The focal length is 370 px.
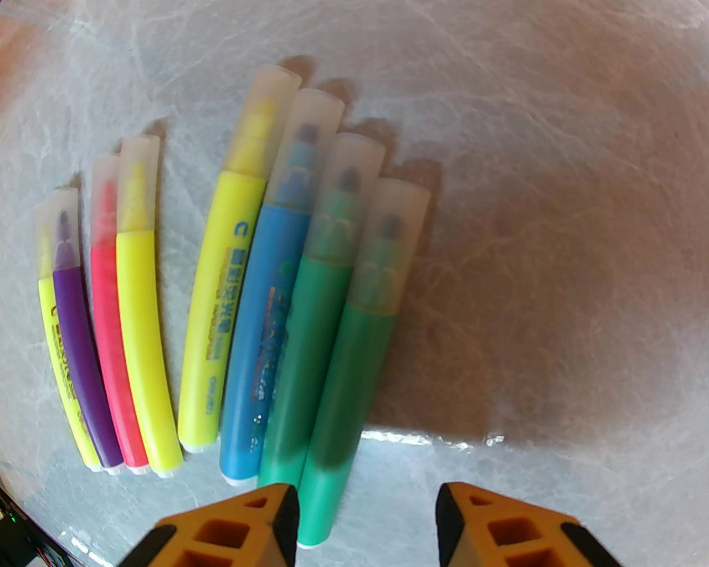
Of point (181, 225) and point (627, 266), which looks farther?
point (181, 225)

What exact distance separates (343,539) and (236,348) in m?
0.09

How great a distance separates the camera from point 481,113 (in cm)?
9.7

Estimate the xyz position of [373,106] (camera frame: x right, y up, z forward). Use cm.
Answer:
(0.5, 6.0, 10.1)

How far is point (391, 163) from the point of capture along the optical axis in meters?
0.10

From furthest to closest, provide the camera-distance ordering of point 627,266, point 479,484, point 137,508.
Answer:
point 137,508 → point 479,484 → point 627,266

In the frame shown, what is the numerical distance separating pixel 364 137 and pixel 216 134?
0.168 feet

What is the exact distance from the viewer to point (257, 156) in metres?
0.10

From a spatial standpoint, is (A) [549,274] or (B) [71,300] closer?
(A) [549,274]

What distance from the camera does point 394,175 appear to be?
10.4 cm

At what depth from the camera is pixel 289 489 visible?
82mm

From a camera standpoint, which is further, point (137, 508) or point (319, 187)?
point (137, 508)

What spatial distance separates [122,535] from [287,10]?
290 mm

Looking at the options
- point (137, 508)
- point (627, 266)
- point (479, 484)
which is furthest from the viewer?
point (137, 508)

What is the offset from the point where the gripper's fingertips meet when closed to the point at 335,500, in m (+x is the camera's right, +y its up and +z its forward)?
(-0.010, -0.018, 0.024)

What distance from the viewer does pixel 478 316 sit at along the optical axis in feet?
0.35

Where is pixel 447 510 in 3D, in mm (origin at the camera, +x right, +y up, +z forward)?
(22, -50, 79)

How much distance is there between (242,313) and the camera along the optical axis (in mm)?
106

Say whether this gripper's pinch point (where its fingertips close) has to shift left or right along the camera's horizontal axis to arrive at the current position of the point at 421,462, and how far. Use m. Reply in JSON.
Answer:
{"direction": "right", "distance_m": 0.020}

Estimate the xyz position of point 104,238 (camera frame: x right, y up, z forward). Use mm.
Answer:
(-95, 25, 113)

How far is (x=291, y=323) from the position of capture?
10.3 centimetres

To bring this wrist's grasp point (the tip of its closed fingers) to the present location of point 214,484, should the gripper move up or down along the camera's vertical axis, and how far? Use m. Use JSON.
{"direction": "down", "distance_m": 0.027}

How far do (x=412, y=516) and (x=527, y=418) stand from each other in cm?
5.7

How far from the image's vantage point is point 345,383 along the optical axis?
0.10 meters

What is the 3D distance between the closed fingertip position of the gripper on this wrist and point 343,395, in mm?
28

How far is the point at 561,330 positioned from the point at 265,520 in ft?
0.32

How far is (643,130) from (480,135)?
64 mm
